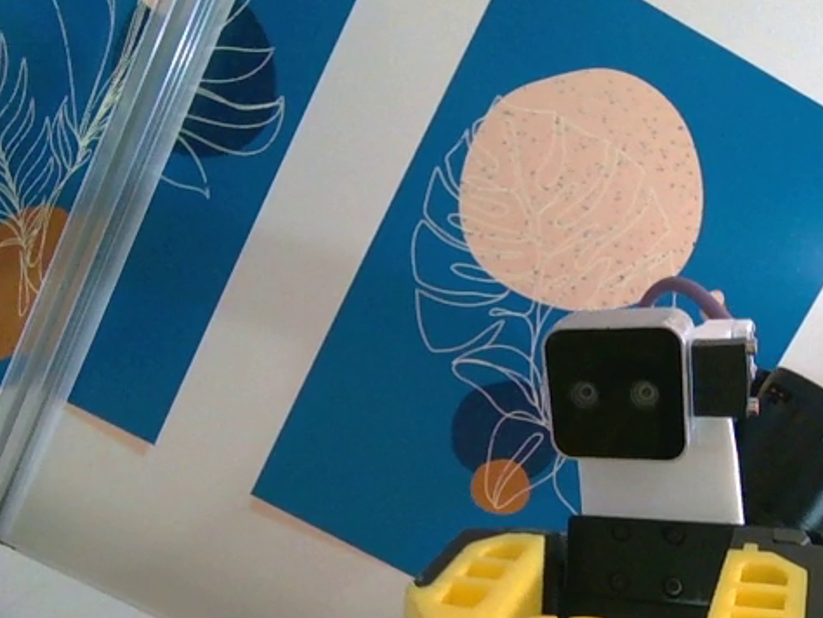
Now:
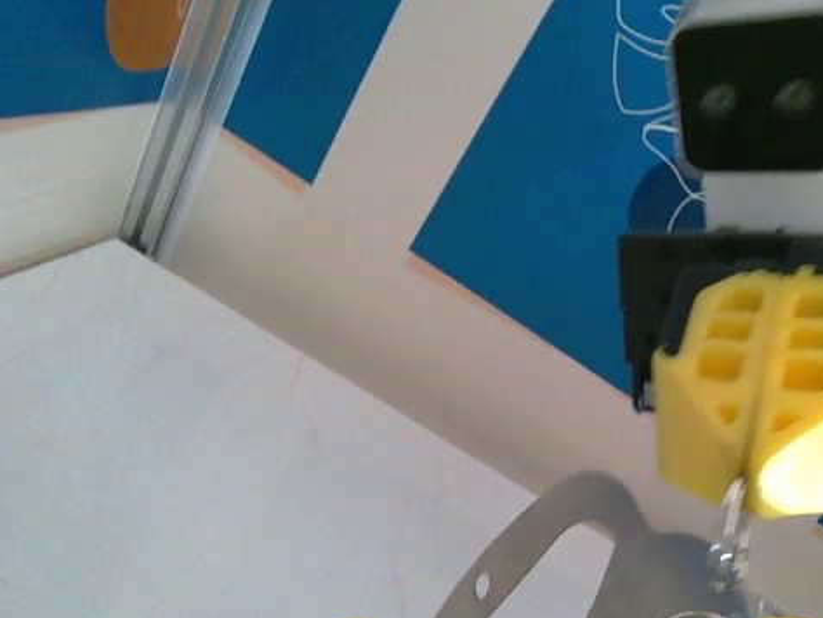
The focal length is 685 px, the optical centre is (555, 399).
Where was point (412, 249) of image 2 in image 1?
[254, 493]
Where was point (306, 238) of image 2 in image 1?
[150, 495]
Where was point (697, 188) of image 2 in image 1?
[509, 407]
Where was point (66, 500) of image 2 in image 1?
out of view
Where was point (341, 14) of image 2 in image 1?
[174, 297]
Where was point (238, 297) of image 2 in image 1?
[83, 560]
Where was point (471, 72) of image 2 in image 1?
[293, 332]
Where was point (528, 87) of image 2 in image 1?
[345, 340]
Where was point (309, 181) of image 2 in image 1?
[152, 441]
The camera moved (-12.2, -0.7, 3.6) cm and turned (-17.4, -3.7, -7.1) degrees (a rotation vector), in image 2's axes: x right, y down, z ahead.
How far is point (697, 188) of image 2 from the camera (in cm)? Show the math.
Match in image 1: (509, 407)
Lens distortion: small
Corrected for the turn = (509, 407) rotated by (17.4, 3.7, 7.1) degrees = (565, 190)
Shift in x = 565 - 697 = -132 px
Pixels from centre = 565 - 555 = 10 px
Depth = (focal length * move right - pixels from centre * move ahead) / shift = (685 * (-12.2) - 10 * 3.6) / (-132) = (-8357 - 36) / (-132) = -8393 / (-132) = 63.6 cm
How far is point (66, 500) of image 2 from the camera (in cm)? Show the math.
Match in image 1: out of view, so can't triangulate
Depth by eye: about 42.2 cm
